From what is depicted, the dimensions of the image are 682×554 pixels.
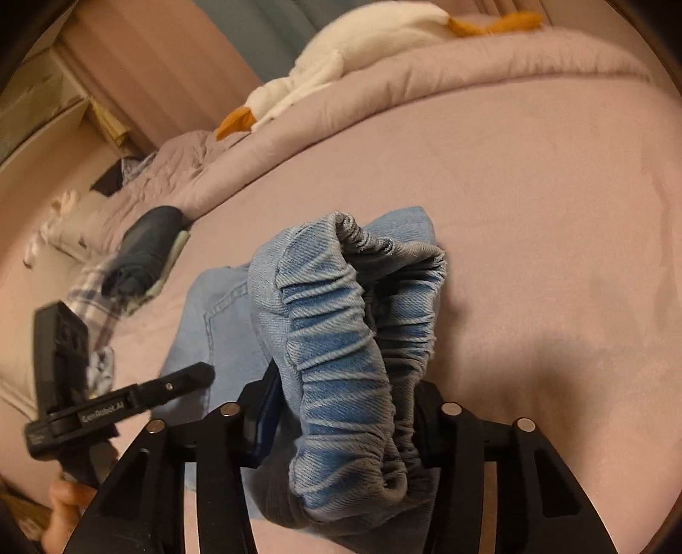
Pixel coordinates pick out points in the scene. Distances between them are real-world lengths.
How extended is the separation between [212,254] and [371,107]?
14.21 inches

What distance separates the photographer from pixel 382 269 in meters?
0.103

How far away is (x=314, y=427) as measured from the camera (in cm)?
7.2

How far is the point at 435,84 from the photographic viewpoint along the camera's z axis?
0.308m

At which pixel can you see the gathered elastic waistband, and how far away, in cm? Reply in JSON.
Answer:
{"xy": [341, 341], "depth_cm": 7.8}

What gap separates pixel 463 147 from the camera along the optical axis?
0.217 metres

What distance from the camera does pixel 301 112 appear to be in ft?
1.316

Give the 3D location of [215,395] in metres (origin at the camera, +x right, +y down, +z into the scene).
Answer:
(-0.094, 0.078, 0.170)

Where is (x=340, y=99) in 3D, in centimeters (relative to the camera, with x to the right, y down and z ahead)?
(-0.1, -33.0, 36.4)

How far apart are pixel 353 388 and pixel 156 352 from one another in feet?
1.196

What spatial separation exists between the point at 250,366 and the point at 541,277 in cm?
19.5

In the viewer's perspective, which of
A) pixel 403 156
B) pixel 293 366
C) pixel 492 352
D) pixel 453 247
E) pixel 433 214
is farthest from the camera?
pixel 403 156

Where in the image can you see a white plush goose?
(341, 56)

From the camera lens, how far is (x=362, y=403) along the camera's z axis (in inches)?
2.88

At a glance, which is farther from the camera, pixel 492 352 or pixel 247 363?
pixel 247 363

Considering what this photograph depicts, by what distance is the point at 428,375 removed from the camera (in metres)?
0.125

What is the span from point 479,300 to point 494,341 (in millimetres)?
26

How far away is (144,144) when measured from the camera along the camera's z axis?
42.69 inches

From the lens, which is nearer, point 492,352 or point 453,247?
point 492,352

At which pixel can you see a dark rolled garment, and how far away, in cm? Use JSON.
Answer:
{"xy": [145, 252], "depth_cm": 42.9}
